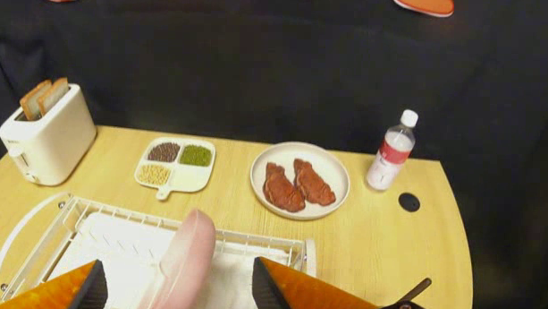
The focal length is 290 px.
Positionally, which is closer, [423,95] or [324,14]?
[324,14]

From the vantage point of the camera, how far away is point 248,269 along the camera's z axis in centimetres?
41.2

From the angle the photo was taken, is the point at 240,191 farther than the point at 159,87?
No

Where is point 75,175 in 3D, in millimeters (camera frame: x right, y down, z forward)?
(-418, 56, 521)

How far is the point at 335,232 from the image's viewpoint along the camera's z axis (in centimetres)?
49.6

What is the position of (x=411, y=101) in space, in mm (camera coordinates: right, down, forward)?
(334, -130, 624)

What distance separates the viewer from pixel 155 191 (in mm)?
520

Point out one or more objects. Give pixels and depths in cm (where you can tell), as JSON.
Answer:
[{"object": "dark thin handle", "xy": [416, 290]}, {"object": "white wire dish rack", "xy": [61, 224]}, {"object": "white toaster", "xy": [48, 143], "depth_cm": 42.1}, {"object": "small bottle", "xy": [392, 150], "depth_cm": 50.7}, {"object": "white plate", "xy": [299, 179], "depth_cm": 56.8}, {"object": "pink plate", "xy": [175, 279]}]

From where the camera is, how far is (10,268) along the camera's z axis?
1.009ft

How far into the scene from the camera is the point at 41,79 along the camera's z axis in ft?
2.22

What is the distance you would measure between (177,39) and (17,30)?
1.755 feet

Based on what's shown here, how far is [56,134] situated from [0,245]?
0.28 m

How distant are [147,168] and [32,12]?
2.024ft

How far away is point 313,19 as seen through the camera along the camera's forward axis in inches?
20.67

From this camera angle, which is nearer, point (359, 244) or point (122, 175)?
point (359, 244)

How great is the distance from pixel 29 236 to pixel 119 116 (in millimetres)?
503

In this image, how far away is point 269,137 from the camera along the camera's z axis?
0.75m

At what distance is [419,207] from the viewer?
0.55 m
